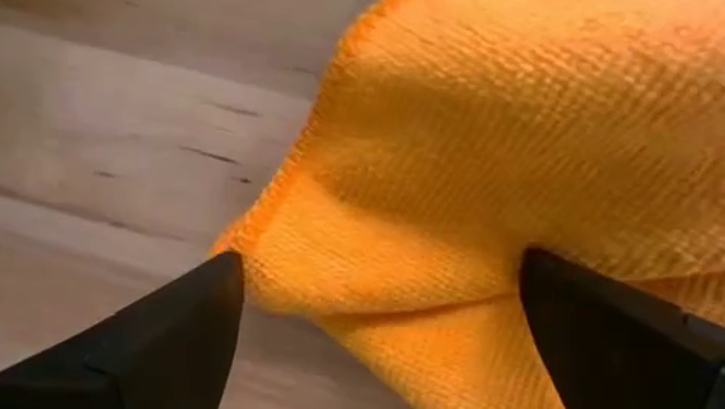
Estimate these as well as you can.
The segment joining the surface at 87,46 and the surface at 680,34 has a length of 13.5 cm.
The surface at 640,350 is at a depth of 7.2 cm.
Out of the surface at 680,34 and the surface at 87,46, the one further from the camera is the surface at 87,46.
